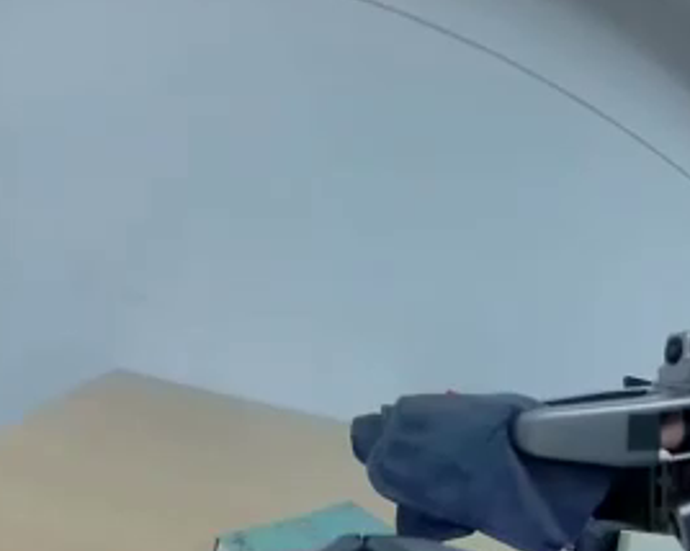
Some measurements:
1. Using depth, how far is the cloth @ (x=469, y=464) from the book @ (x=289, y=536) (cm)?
approx 34.8 cm
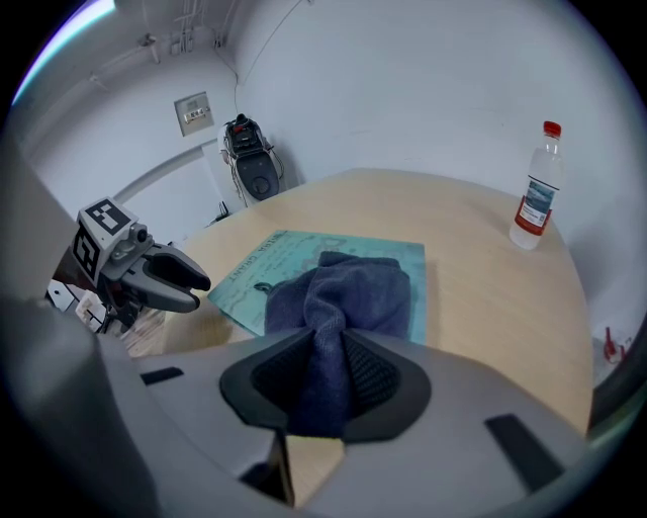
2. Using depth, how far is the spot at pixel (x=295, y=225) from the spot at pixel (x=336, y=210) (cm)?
approx 11.5 cm
